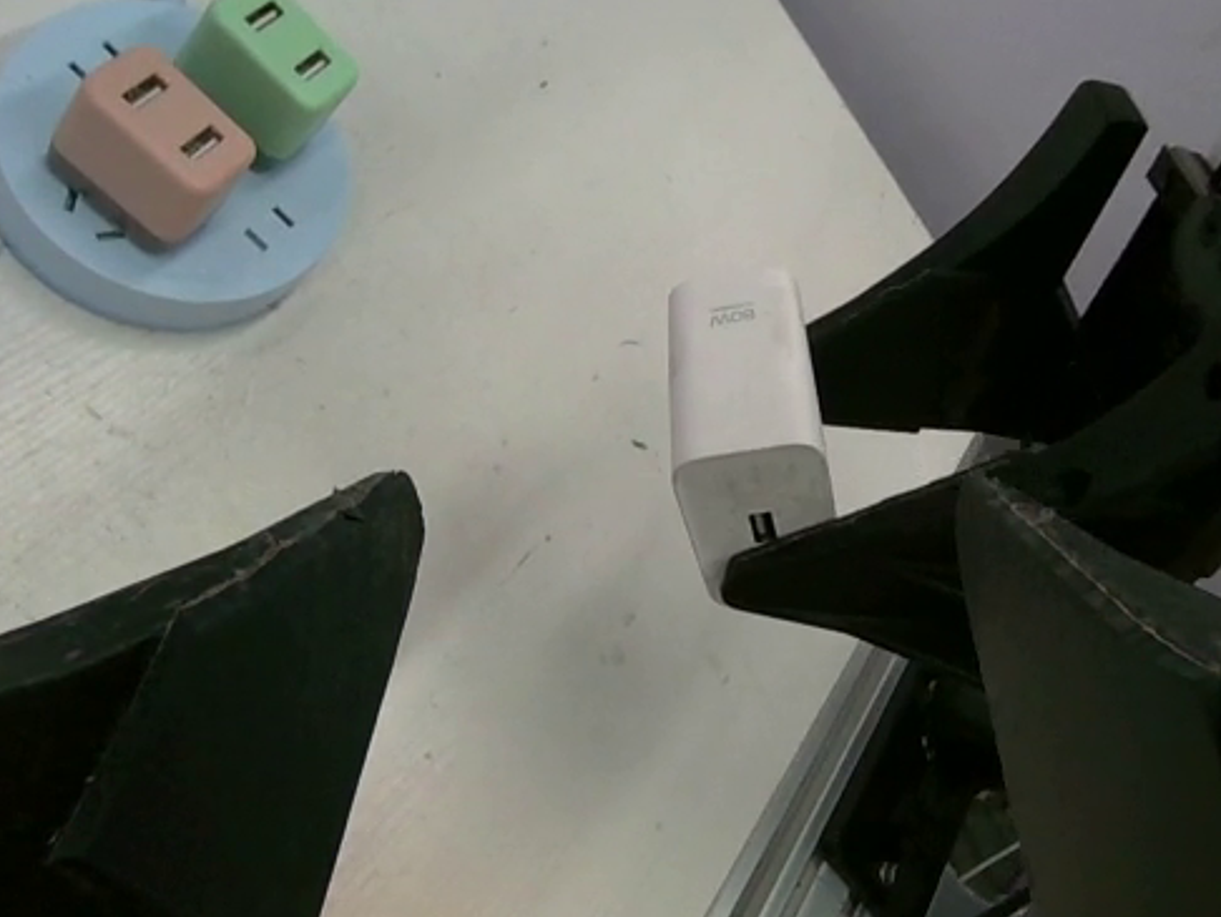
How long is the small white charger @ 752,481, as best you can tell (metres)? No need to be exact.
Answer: 0.06 metres
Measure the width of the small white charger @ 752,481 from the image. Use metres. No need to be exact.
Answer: 0.03 metres
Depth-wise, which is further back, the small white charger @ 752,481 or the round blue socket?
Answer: The round blue socket
